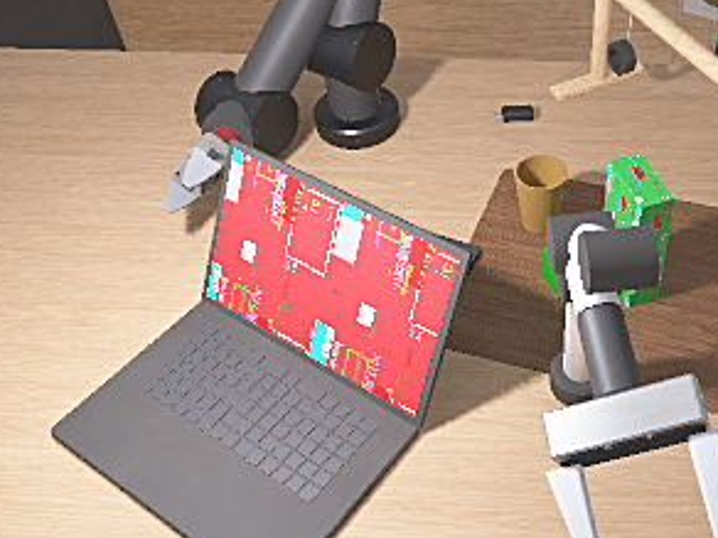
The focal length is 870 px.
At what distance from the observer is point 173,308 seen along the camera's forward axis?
1139 mm

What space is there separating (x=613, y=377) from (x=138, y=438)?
1.800 feet

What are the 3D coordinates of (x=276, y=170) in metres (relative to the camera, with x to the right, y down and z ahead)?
(-0.091, -0.111, 1.012)

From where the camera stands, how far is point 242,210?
3.464 feet

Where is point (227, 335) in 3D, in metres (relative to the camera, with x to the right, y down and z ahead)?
(-0.153, 0.079, 1.079)

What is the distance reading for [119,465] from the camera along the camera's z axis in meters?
0.977

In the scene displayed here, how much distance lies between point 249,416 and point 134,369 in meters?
0.162

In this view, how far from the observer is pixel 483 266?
3.652ft

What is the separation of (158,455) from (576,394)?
0.452 meters

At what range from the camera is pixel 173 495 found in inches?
37.07

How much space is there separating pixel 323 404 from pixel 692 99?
0.753 meters

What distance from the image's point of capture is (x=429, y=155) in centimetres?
127.9

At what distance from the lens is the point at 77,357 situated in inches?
43.54

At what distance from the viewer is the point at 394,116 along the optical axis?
4.276 feet
